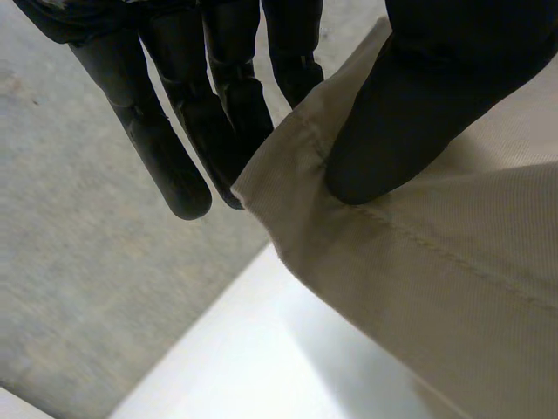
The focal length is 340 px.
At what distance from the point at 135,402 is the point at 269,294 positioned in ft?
0.875

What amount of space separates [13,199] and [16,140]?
0.079 m

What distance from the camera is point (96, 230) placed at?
49.2 cm

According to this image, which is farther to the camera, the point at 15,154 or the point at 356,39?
the point at 356,39

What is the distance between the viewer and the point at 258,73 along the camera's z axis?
529 millimetres

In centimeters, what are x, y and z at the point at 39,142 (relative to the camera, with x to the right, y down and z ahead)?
(-32.6, -9.5, 46.0)

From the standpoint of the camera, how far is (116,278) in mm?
506

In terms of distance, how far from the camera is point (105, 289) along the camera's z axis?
1.654 ft

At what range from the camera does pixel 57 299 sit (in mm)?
489

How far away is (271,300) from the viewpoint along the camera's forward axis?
1.331 ft

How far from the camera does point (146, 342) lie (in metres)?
0.528

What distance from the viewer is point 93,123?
0.475 meters

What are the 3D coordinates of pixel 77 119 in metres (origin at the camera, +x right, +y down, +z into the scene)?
(-0.280, -0.129, 0.469)

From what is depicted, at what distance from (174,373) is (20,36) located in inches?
19.14

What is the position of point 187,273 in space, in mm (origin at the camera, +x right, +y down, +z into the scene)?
(-143, 95, 533)

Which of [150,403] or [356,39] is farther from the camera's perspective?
[356,39]

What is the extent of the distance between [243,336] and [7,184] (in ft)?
1.237

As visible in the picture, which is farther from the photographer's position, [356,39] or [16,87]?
[356,39]

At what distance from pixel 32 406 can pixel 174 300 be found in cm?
24.2

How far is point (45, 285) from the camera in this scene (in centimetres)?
48.3

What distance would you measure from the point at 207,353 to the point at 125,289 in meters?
0.176
